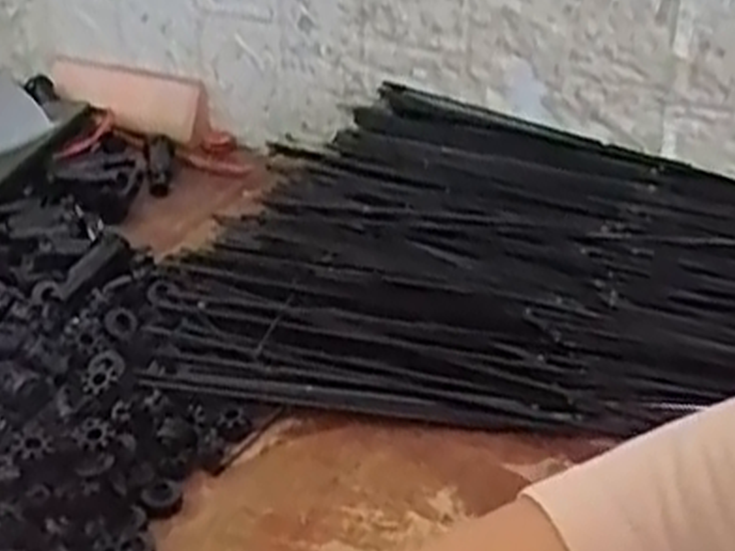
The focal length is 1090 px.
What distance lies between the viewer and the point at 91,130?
859mm

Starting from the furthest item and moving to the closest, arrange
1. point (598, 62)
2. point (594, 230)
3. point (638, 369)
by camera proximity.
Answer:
point (598, 62) > point (594, 230) > point (638, 369)

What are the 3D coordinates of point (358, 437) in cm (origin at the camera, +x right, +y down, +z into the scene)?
(-0.5, 8.2, 55.6)

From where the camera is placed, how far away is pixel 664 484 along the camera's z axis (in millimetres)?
354

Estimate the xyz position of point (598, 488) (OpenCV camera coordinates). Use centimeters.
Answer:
(7.7, 7.1, 36.0)

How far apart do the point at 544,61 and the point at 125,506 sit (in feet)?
1.270

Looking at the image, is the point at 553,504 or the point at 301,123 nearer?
the point at 553,504

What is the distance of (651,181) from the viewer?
656 mm

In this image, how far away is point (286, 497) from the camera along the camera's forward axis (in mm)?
522

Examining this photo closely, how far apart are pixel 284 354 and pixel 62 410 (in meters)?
0.115

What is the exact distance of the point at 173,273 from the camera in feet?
2.115

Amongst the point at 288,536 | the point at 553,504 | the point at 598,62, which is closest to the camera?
the point at 553,504

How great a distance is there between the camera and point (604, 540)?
0.346 metres

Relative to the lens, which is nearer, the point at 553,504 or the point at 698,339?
the point at 553,504

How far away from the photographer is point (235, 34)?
815 millimetres

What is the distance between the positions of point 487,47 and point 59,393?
0.352 metres

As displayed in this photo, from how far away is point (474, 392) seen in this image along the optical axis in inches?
22.24

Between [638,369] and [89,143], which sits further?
[89,143]

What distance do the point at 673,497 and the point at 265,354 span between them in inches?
11.03

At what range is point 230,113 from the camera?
0.846 m

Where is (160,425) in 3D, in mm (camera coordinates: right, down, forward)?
(-101, 74, 543)

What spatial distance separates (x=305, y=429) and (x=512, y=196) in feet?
0.641

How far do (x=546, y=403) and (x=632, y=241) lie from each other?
120 millimetres
